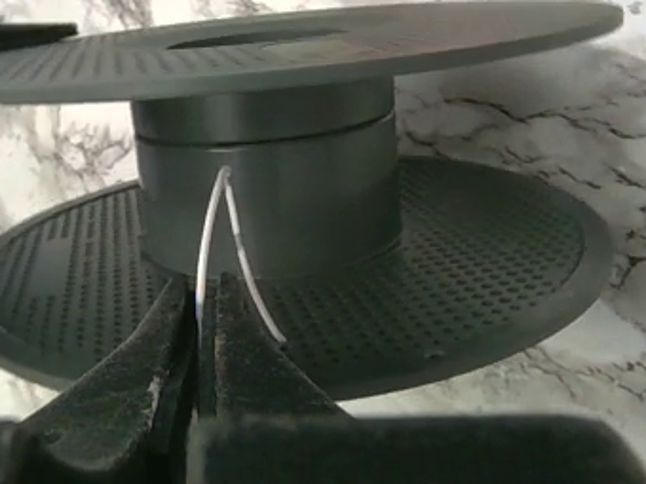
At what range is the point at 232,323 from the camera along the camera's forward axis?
111mm

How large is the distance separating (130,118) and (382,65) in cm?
33.8

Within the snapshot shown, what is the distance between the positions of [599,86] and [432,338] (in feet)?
0.48

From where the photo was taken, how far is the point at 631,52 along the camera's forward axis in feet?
0.89

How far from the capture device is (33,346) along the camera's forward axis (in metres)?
0.18

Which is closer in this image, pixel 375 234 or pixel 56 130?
pixel 375 234

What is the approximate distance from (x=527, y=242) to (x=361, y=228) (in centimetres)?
4.8

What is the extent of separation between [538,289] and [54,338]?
12.3 centimetres

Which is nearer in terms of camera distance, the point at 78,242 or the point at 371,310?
the point at 371,310

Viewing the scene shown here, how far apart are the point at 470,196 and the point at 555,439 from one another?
0.23 metres

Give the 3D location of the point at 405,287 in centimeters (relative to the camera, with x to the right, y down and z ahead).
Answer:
(2.1, 1.2, 20.0)

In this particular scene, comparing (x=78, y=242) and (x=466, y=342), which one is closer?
(x=466, y=342)

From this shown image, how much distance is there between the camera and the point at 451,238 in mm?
226

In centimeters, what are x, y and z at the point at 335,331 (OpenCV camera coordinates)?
(0.3, 2.1, 18.1)

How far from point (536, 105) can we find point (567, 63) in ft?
0.06

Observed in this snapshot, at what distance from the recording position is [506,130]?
0.30 meters

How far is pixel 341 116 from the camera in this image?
19.6 centimetres

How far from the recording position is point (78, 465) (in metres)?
0.04

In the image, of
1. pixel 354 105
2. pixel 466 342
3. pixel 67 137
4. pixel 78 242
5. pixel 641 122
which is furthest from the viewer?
pixel 67 137

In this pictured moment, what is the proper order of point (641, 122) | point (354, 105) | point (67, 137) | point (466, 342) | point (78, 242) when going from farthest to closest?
1. point (67, 137)
2. point (641, 122)
3. point (78, 242)
4. point (354, 105)
5. point (466, 342)

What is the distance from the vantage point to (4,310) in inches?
7.97

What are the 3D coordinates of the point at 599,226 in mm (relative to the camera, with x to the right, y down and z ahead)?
(80, -5, 226)

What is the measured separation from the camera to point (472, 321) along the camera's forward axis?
0.18m
